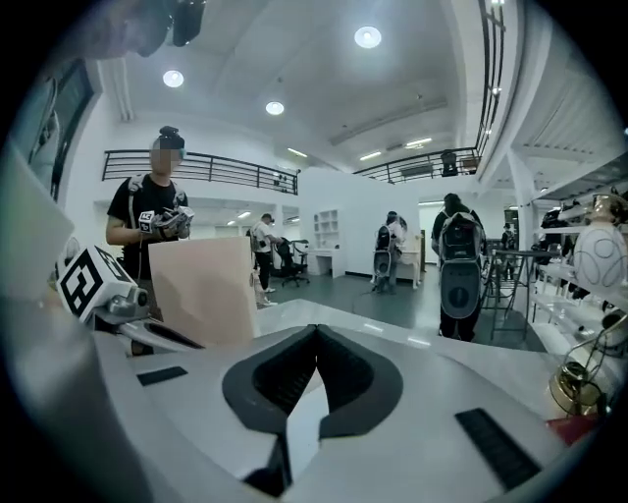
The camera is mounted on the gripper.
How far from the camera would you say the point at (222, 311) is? ~24.3 centimetres.
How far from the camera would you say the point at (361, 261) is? ~381.3 centimetres.
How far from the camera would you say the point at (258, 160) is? ~450.8 centimetres.
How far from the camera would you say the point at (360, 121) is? ~473.4 centimetres.
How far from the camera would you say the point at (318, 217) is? ~436.7 centimetres.
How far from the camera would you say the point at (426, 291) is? ~239.1 centimetres.
